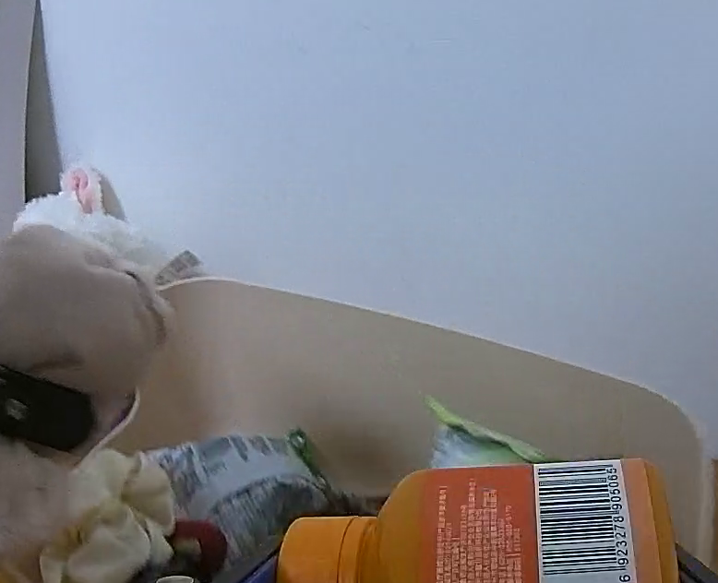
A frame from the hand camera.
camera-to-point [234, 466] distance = 32.2 cm.
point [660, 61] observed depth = 31.7 cm.
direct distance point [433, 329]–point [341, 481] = 12.2 cm.
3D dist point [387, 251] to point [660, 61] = 21.3 cm.
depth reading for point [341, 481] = 39.1 cm.
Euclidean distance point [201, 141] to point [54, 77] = 17.5 cm.
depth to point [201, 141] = 49.0 cm.
